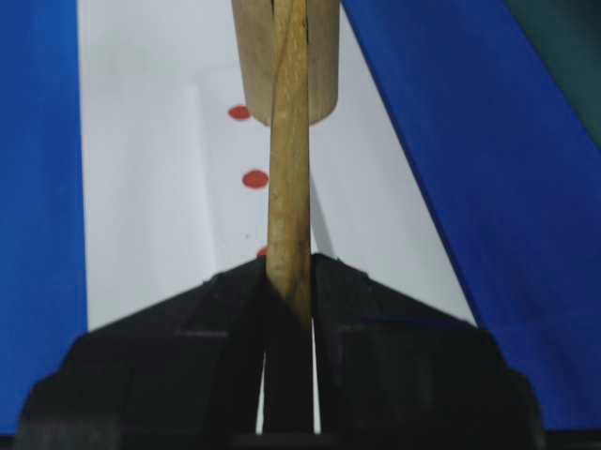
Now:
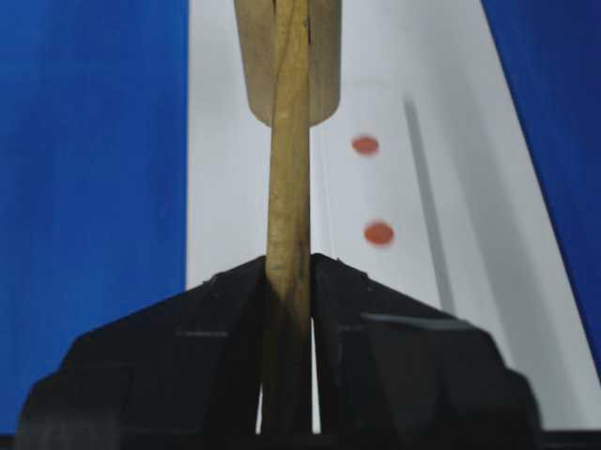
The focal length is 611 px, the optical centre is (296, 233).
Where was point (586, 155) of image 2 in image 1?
[434, 107]
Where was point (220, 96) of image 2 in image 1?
[116, 89]
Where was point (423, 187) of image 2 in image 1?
hidden
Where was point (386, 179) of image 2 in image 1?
[265, 140]
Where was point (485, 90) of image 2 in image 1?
[348, 65]
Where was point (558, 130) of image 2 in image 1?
[410, 91]
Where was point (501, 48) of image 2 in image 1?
[359, 32]
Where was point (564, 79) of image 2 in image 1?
[413, 51]
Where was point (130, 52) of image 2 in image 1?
[33, 61]
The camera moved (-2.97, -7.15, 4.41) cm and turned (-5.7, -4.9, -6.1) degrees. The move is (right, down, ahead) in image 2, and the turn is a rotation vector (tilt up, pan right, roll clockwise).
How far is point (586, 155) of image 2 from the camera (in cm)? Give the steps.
In image 1: (434, 107)
Lens distortion: small
With the camera's turn undone = (434, 107) rotated by (5.7, 4.9, 6.1) degrees = (511, 57)
Shift in y = 57 − 155 = -98 px
Pixels from centre = 57 − 233 = -176 px
Depth = (focal length × move down − pixels from centre × move ahead) ÷ shift = (611 × (-7.15) − (-176) × 4.41) ÷ (-98) = (-4368.65 − (-776.16)) ÷ (-98) = -3592.49 ÷ (-98) = 36.7 cm
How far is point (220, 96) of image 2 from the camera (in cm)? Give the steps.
In image 1: (116, 89)
Lens distortion: small
With the camera's turn undone = (116, 89) rotated by (5.7, 4.9, 6.1) degrees = (187, 11)
Shift in y = 11 − 96 = -85 px
Pixels from centre = 11 − 233 = -222 px
Depth = (focal length × move down − pixels from centre × move ahead) ÷ shift = (611 × (-7.15) − (-222) × 4.41) ÷ (-85) = (-4368.65 − (-979.02)) ÷ (-85) = -3389.63 ÷ (-85) = 39.9 cm
